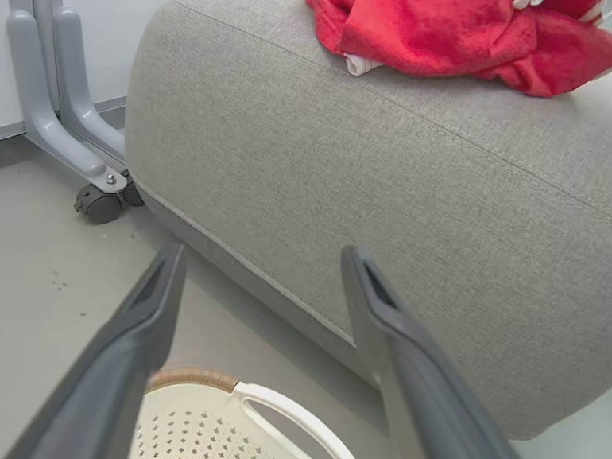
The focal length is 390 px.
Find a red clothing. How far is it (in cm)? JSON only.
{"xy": [441, 26], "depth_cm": 28.2}
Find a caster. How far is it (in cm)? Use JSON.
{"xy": [96, 200], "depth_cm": 58.2}
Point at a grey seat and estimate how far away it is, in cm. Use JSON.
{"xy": [417, 200], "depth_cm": 30.3}
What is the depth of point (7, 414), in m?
0.39
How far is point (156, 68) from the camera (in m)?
0.41
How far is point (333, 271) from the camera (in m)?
0.38
